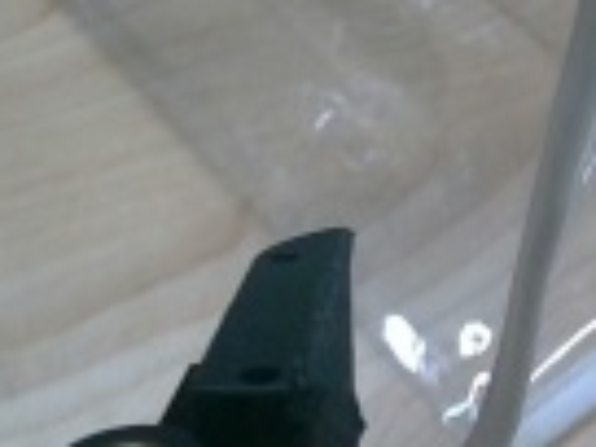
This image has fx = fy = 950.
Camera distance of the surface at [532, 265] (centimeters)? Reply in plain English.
From where the picture was taken, the surface at [532, 265] is about 15.5 centimeters away.
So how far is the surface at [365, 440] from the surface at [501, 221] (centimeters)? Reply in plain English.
Taking depth into account, the surface at [365, 440] and the surface at [501, 221] are 7.1 centimeters apart.
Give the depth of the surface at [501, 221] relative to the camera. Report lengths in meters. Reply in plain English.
The camera sees the surface at [501, 221] at a depth of 0.234 meters.
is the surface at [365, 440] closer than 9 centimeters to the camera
No.
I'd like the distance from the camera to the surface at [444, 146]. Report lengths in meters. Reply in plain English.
The distance from the camera to the surface at [444, 146] is 0.252 meters.
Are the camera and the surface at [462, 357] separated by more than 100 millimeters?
Yes.
